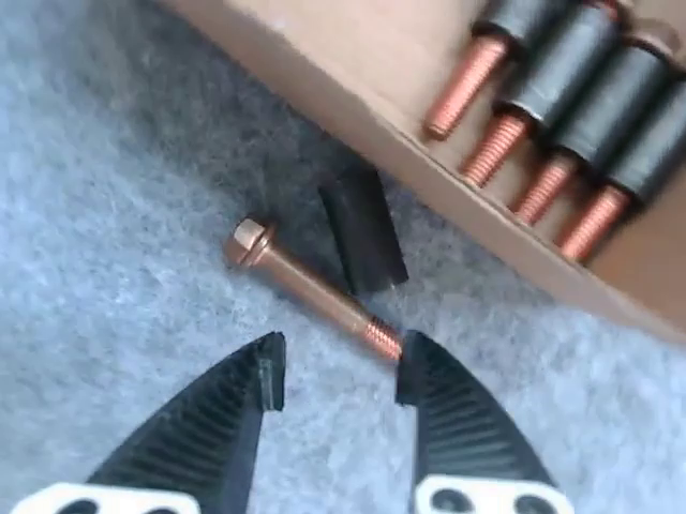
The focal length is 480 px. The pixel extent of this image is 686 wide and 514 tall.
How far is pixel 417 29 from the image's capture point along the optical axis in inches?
6.02

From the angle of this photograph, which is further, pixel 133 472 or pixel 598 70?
pixel 598 70

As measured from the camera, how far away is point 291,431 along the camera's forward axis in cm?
16.0

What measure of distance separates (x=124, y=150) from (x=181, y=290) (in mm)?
48

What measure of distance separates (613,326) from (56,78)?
196 millimetres

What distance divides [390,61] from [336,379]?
10.4 centimetres

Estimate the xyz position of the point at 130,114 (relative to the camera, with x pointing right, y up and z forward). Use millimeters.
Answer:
(-70, 45, 153)

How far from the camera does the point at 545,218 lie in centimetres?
15.7

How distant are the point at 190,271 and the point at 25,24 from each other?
9.3cm

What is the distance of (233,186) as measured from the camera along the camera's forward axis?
0.155m

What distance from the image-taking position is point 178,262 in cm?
15.6

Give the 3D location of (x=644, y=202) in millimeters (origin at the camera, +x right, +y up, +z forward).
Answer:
(87, 16, 144)

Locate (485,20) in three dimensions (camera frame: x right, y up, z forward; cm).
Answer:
(4.0, 7.1, 14.6)

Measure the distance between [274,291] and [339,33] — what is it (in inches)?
3.31

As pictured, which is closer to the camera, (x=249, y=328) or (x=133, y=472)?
(x=133, y=472)

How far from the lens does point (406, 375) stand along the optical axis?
112 mm

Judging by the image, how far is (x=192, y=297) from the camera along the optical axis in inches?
6.17

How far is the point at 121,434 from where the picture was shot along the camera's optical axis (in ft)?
0.523

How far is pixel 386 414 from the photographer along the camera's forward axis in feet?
0.528

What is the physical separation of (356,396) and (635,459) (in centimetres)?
9.7

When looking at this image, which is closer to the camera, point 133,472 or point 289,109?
point 133,472
